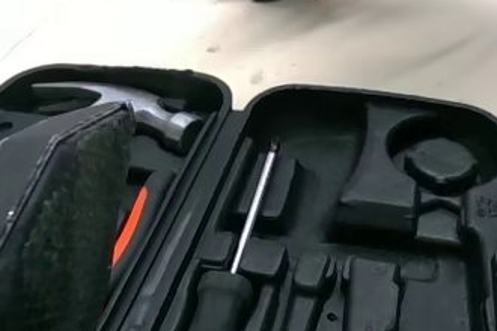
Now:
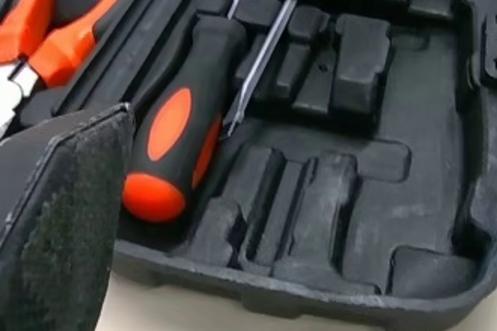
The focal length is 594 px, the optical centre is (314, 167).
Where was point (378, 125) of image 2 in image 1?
out of view
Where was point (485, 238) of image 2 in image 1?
out of view
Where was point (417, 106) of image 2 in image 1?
out of view
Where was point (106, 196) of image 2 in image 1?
on the gripper
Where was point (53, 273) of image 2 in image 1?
on the gripper
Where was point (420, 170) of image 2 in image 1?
out of view
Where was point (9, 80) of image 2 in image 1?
out of view
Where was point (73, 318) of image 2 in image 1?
on the gripper
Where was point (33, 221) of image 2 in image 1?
on the gripper
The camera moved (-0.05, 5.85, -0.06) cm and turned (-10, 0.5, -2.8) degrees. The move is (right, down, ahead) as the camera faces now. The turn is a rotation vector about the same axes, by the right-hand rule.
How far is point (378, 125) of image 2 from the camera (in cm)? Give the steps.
In image 1: out of view, so can't triangulate
Depth ≈ 23.3 cm
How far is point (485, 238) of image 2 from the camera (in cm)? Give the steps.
In image 1: out of view, so can't triangulate
Depth ≈ 18.7 cm
